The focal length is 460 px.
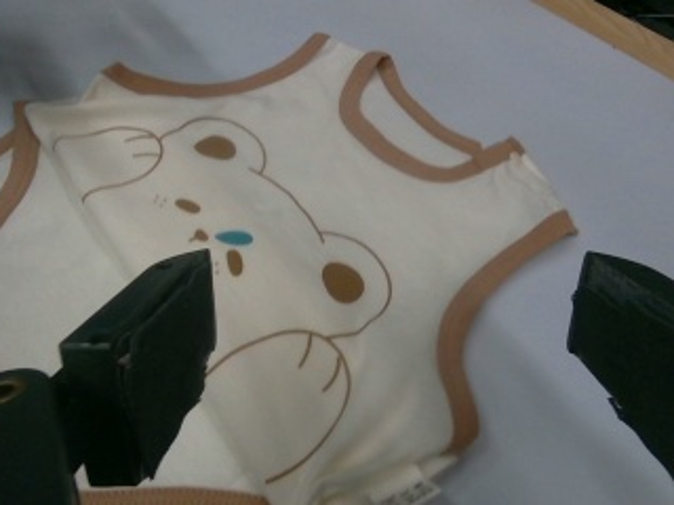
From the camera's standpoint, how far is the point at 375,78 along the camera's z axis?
1.004 feet

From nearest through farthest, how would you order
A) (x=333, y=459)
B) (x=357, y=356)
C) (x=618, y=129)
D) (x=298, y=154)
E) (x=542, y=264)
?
(x=333, y=459) → (x=357, y=356) → (x=542, y=264) → (x=298, y=154) → (x=618, y=129)

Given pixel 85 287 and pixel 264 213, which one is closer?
pixel 85 287

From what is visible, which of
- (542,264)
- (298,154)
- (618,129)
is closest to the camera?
(542,264)

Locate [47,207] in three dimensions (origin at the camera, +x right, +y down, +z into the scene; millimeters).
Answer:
(-146, -23, 232)

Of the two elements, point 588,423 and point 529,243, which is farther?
point 529,243

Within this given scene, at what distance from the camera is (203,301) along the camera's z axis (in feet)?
0.292

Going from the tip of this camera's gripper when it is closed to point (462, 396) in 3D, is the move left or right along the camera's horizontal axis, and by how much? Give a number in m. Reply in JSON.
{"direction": "right", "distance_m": 0.040}

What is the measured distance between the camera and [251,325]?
0.654 feet

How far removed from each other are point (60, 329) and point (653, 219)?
0.986 feet

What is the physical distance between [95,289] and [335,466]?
13.1 cm

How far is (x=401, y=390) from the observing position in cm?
18.6

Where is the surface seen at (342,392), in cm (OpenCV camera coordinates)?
(0.2, 5.7, 18.4)

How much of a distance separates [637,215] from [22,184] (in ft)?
1.079

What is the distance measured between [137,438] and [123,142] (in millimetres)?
232

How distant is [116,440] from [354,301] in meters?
0.147

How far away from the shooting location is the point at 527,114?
0.292m

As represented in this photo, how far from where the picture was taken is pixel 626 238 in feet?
0.778

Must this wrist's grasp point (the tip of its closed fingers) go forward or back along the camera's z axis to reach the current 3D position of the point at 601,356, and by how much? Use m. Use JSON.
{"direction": "back", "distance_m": 0.028}

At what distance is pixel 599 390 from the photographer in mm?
190

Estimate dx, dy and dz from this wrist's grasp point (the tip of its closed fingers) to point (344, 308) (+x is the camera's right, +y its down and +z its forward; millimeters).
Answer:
(-8, 17, 94)

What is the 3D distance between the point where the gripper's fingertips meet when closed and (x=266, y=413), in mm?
94

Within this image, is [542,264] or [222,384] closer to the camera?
[222,384]

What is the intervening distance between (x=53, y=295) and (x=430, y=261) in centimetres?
17.3

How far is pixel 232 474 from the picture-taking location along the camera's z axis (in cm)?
16.6

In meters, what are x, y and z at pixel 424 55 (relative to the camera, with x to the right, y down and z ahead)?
(0.063, -0.141, 0.326)

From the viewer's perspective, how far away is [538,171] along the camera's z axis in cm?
26.1
